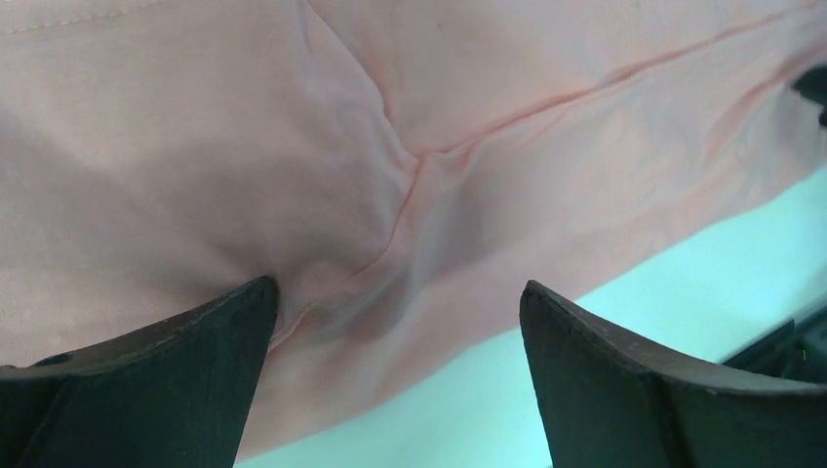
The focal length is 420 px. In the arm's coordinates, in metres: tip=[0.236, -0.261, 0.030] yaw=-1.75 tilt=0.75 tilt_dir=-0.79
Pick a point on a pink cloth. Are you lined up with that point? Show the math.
Pink cloth: at (409, 155)
Spot straight below the gripper: (377, 271)
Error right in the image ≈ 0.015 m
Error up in the image ≈ 0.043 m
Image right, in the arm's axes = (cos(yaw), sin(yaw)) = (cos(-1.75), sin(-1.75)) = (-0.178, -0.984)
Image up, in the arm's axes = (-sin(yaw), cos(yaw)) = (0.984, -0.178)
Move = error right × image right + error up × image up = 0.015 × (-0.178, -0.984) + 0.043 × (0.984, -0.178) = (0.040, -0.022) m
Target = tip + move = (0.236, -0.261) + (0.040, -0.022) = (0.276, -0.283) m
Distance to move = √(0.040² + (-0.022)²) = 0.046 m
Lined up (within 0.02 m)? 0.046 ≥ 0.02, so no
